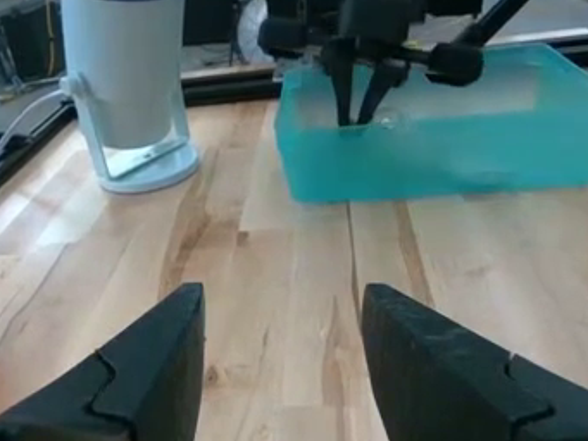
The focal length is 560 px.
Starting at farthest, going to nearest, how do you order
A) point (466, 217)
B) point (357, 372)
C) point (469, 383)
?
point (466, 217), point (357, 372), point (469, 383)

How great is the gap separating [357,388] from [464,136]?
28.1cm

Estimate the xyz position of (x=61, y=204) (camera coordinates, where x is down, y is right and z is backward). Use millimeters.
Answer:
(-20, -287, -662)

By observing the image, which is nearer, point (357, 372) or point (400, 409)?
point (400, 409)

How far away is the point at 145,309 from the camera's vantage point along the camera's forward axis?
18.07 inches

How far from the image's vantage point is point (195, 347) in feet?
0.298

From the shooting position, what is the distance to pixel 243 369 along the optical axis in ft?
1.301

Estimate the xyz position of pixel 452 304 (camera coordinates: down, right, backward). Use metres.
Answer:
(0.063, 0.118, -0.438)

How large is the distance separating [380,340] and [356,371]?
0.992 feet

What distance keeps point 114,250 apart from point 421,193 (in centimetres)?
31.8

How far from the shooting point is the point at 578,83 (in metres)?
0.600

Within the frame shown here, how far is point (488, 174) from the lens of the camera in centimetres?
57.4

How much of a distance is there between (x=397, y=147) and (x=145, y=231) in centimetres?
27.1

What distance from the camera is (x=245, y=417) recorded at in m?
0.361

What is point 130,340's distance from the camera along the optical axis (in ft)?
0.254

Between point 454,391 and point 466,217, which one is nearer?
point 454,391

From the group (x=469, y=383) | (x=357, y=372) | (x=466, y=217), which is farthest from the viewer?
(x=466, y=217)

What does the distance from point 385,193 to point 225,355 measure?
0.263 m

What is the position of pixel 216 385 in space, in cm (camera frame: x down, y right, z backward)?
(11.4, -5.5, -38.7)

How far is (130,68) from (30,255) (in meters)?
0.222

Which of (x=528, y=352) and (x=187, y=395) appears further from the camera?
(x=528, y=352)

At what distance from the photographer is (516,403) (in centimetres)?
6.5

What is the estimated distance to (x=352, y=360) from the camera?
39.8 centimetres
